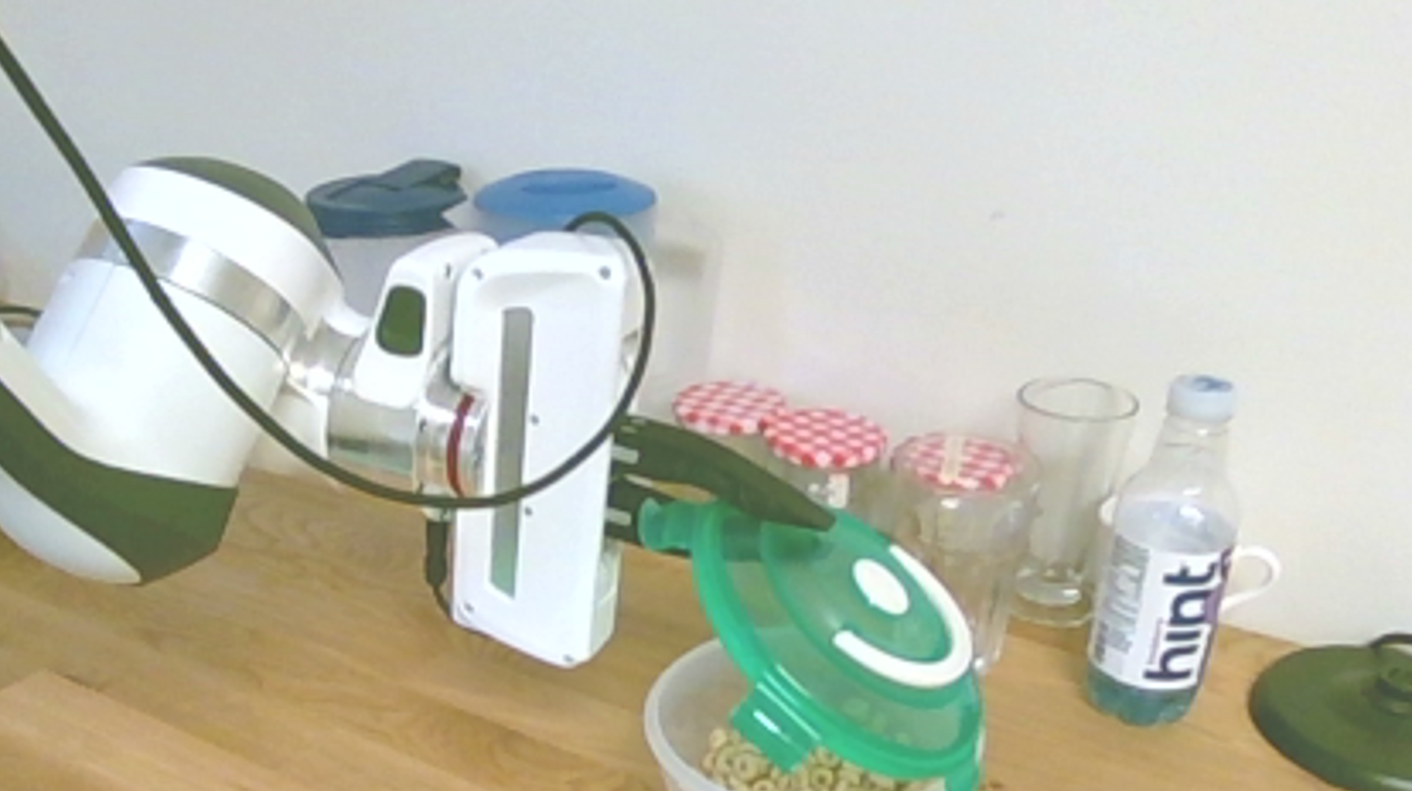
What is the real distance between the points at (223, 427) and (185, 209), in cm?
8.6
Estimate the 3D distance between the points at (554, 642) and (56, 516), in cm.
23.0
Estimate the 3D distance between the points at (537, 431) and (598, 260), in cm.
8.3
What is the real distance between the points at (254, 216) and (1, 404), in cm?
13.8
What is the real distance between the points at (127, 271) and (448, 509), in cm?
17.5
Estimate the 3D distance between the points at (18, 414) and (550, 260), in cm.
21.0
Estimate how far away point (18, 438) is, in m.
0.464
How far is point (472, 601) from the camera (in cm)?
65.0
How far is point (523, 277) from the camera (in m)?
0.557
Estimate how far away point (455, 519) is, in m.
0.632
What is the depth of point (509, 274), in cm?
55.7
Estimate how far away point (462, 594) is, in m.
0.651
